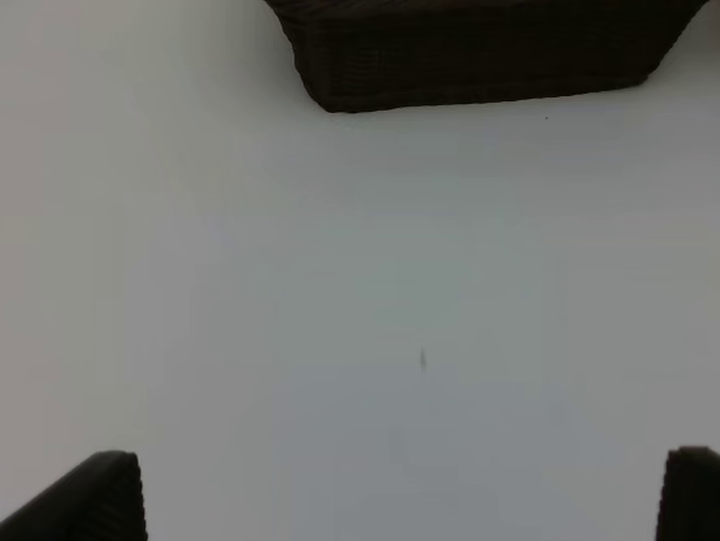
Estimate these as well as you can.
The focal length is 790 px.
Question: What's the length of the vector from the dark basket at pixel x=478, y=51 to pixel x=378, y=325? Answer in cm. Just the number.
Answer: 18.4

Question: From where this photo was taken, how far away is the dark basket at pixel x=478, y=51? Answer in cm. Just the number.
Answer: 48.3

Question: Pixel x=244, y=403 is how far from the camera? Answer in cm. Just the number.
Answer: 39.5

